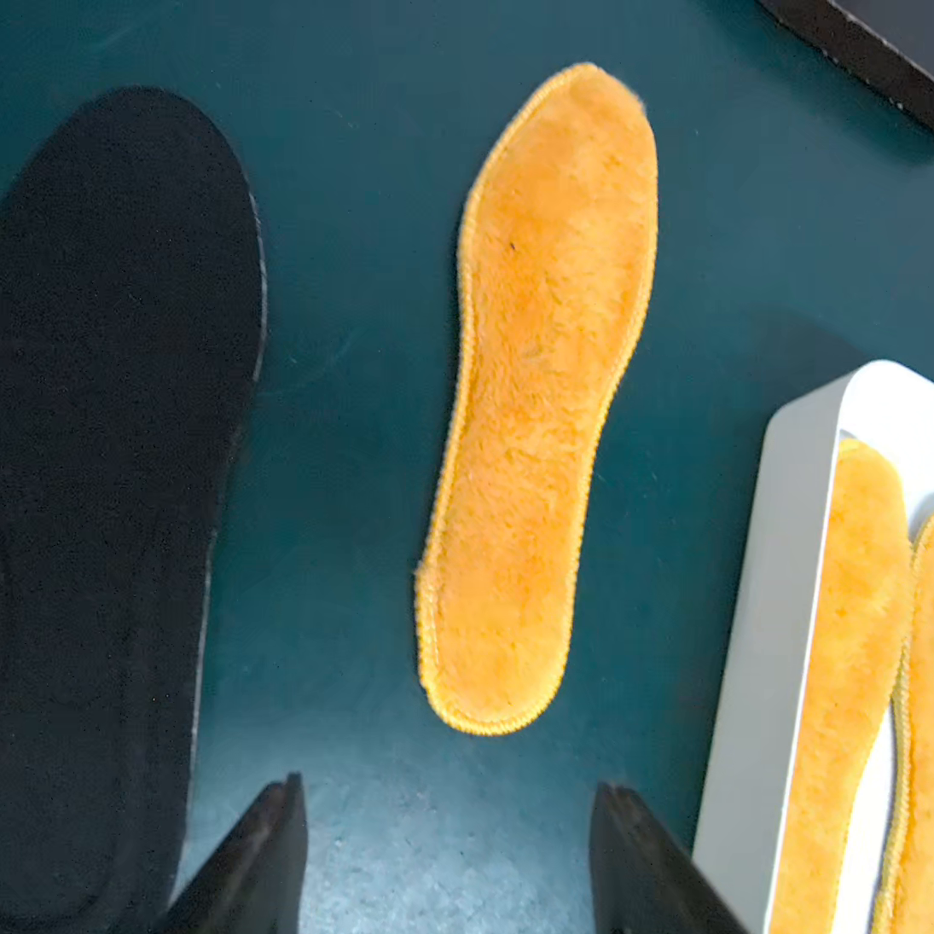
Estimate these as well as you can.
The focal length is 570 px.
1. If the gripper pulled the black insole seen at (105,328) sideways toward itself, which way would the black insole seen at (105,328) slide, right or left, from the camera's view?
right
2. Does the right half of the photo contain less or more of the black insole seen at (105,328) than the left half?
less
